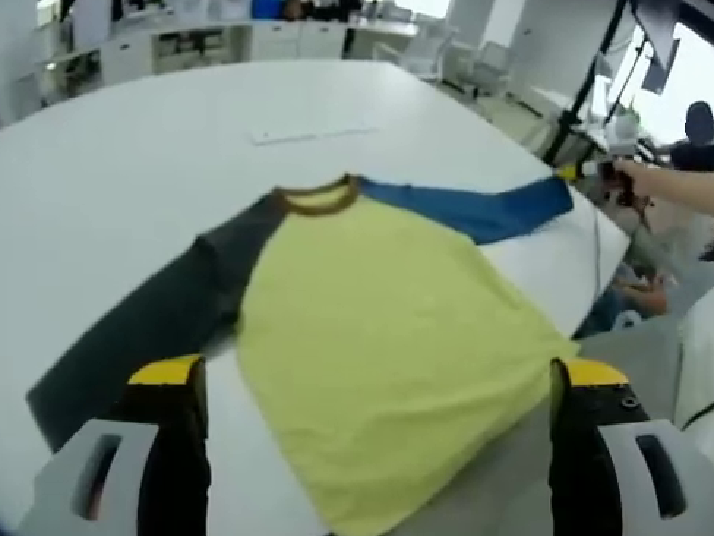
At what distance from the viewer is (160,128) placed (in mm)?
519

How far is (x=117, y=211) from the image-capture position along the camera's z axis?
0.362 meters

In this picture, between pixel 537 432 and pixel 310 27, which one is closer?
pixel 537 432

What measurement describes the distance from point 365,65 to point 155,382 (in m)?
1.267

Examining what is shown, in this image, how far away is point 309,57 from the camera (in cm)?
206.3

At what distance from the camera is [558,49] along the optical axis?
3.065 m

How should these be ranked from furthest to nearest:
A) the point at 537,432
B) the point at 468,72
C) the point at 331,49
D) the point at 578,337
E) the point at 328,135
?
the point at 468,72 > the point at 331,49 > the point at 328,135 > the point at 578,337 > the point at 537,432

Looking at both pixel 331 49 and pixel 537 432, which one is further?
pixel 331 49

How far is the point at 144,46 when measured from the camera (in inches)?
52.23

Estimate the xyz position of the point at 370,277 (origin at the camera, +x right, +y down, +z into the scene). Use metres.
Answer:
(0.017, 0.012, 0.377)

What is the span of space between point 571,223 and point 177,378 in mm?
717

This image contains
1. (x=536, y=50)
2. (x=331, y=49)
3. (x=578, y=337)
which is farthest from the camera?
(x=536, y=50)

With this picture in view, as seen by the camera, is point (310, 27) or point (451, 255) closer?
point (451, 255)

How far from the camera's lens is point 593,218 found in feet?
1.956

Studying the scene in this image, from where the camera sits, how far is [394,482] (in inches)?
8.97

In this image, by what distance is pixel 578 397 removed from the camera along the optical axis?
73mm

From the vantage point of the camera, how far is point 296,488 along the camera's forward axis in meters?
0.214

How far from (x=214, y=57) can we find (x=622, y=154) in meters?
4.167

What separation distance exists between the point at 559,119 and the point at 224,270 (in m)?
1.078

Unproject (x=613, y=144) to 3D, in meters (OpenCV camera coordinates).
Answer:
(0.465, -0.209, 0.385)

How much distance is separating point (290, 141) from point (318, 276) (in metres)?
0.328

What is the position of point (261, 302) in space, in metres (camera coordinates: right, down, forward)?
(-0.104, 0.039, 0.325)

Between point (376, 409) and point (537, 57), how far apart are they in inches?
211.77
